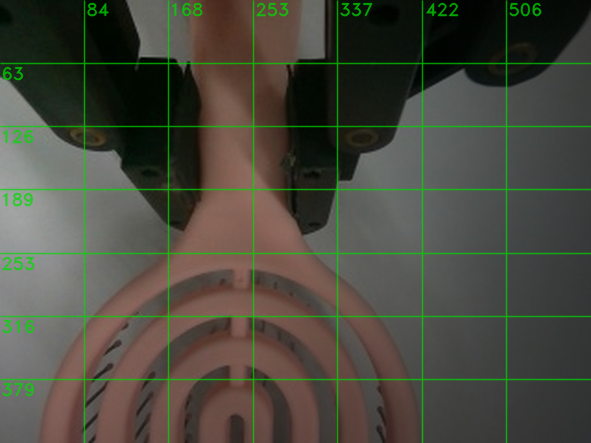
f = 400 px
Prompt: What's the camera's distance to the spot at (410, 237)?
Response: Depth: 12 centimeters.

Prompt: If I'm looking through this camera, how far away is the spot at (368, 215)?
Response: The depth is 12 centimeters.

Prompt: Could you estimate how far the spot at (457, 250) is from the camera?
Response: About 12 centimeters from the camera.

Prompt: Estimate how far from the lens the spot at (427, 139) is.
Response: Looks like 12 centimeters.

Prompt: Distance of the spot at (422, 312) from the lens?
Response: It's about 12 centimeters away.

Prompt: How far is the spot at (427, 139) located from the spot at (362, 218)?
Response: My estimate is 3 centimeters.

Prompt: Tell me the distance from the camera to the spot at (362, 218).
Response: I'd say 12 centimeters.

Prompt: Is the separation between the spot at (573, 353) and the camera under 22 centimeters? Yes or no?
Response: yes

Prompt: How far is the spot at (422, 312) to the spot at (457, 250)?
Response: Close to 2 centimeters.

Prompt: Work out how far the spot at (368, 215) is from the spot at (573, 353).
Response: 8 centimeters or so.

